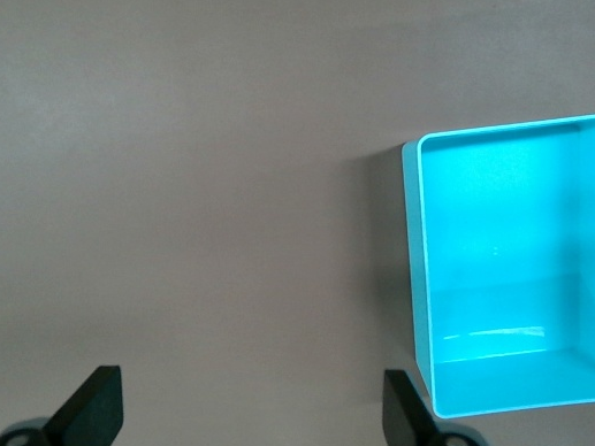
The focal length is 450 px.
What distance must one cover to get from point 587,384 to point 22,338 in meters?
0.715

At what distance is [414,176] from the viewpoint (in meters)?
0.492

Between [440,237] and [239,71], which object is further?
[440,237]

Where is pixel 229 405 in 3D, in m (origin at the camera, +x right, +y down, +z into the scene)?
(-0.094, 0.251, 0.613)

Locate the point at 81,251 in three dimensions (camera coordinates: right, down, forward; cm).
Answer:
(-27.8, 3.6, 56.4)

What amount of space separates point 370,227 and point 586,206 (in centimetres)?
27.7

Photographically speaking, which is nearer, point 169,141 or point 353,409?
point 169,141

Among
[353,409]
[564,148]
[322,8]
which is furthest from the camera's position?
[353,409]

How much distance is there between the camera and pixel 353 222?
56.9cm

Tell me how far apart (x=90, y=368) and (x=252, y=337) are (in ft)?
0.740

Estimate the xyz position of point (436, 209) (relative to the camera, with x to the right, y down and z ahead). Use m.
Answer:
(0.177, -0.017, 0.569)

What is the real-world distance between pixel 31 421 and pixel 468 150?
67.9 centimetres

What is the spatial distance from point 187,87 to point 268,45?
0.362 feet

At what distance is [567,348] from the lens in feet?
2.001

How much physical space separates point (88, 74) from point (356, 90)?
323 mm

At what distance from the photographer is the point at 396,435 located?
132 millimetres

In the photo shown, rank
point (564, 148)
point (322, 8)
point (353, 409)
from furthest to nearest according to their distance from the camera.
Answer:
1. point (353, 409)
2. point (564, 148)
3. point (322, 8)

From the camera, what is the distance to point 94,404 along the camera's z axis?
12.8 centimetres

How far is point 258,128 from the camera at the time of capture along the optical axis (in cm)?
54.2

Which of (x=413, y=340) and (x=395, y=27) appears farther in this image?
(x=413, y=340)

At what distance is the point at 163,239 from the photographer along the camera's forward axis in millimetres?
565

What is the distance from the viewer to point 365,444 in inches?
24.83

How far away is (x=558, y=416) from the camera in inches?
24.83
